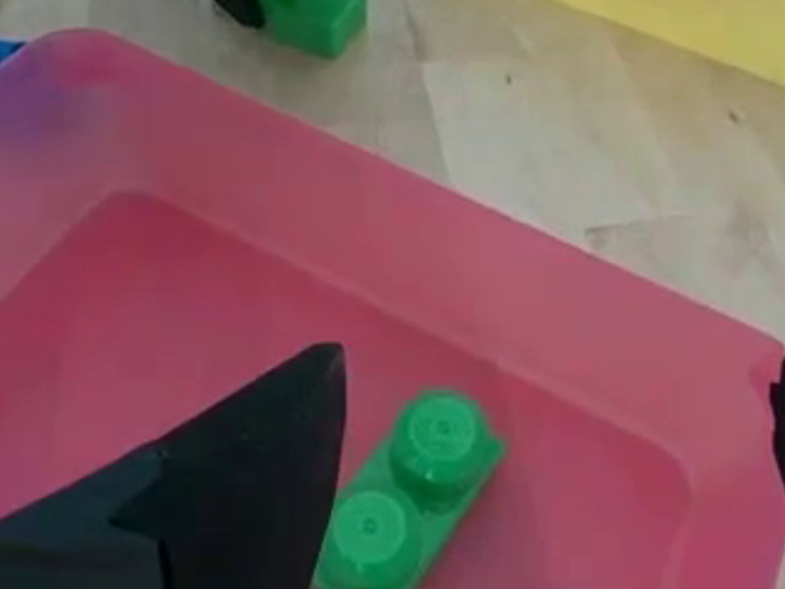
Query: If the pink tray at <114, 234> were slid sideways to the nearer side edge of the photo, which edge would it reach, left or right?
Result: left
Query: On which side should I place a label so it sits over the pink tray at <114, 234>, left or right?
Result: left
